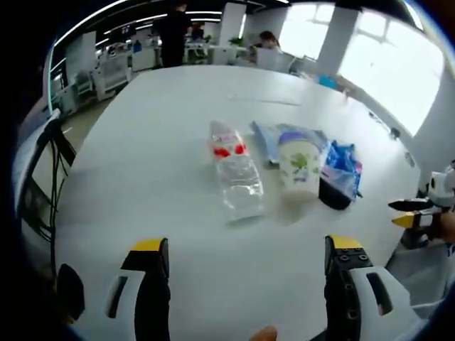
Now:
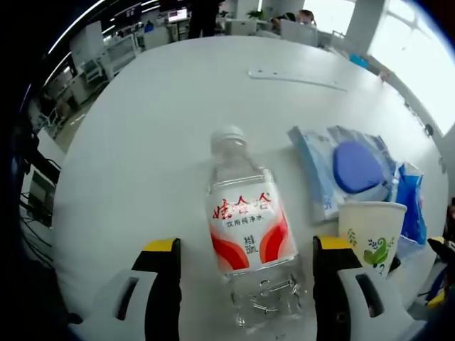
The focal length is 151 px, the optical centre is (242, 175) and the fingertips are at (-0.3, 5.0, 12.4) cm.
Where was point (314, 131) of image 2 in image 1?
[266, 125]
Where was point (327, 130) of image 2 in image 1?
[275, 126]
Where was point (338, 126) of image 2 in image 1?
[283, 124]
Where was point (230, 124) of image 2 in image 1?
[210, 125]
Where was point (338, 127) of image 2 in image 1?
[284, 124]
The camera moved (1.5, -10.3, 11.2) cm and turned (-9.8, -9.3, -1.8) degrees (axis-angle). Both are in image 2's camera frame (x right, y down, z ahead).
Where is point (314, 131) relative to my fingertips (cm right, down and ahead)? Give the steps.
Same point in image 1: (266, 125)
Lens distortion: significant, but it mostly cancels in the depth
Corrected for the turn = (266, 125) rotated by (9.8, 9.3, 1.8) degrees = (297, 93)
Shift in y = 93 − 131 = -38 px
Pixels from centre = 93 − 175 = -82 px
Depth = (focal length × move down − pixels from centre × move ahead) / shift = (151 × (-10.3) − (-82) × 11.2) / (-38) = (-1555.3 − (-918.4)) / (-38) = -636.9 / (-38) = 16.8 cm
Right of the camera ≈ 9.0 cm
Down from the camera ≈ -5.5 cm
From the fingertips = (right, down, depth) − fingertips = (9.0, -5.5, 16.8) − (-0.3, 5.0, 12.4) = (9.3, -10.5, 4.4) cm
Between the fingers? no
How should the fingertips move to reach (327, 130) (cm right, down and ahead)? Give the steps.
Same point in image 1: (275, 126)
Lens distortion: significant, but it mostly cancels in the depth
Corrected for the turn = (275, 126) rotated by (9.8, 9.3, 1.8) degrees = (308, 93)
Shift in y = 93 − 130 = -37 px
Pixels from centre = 93 − 175 = -82 px
Depth = (focal length × move down − pixels from centre × move ahead) / shift = (151 × (-10.3) − (-82) × 11.2) / (-37) = (-1555.3 − (-918.4)) / (-37) = -636.9 / (-37) = 17.2 cm
Right of the camera ≈ 11.3 cm
Down from the camera ≈ -6.0 cm
From the fingertips = (right, down, depth) − fingertips = (11.3, -6.0, 17.2) − (-0.3, 5.0, 12.4) = (11.6, -11.0, 4.8) cm
Between the fingers? no
